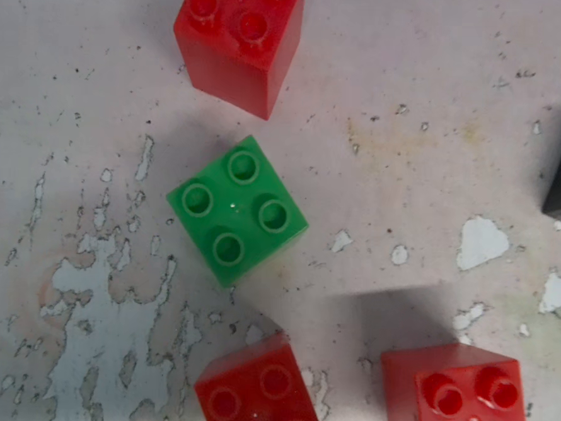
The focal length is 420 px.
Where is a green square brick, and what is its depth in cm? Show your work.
Position in the image: (236, 209)
Opposite edges: (208, 166), (267, 257)
Size in the image = √((267 - 208)² + (257 - 166)²) = 108 px
Actual size ≈ 3.1 cm
Distance = focal length · actual size / size in the image = 420 · 3.1 / 108 = 12.1 cm
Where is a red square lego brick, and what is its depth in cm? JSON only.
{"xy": [253, 394], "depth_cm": 12.7}
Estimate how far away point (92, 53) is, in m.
0.17
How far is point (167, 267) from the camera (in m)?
0.17
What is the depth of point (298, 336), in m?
0.16
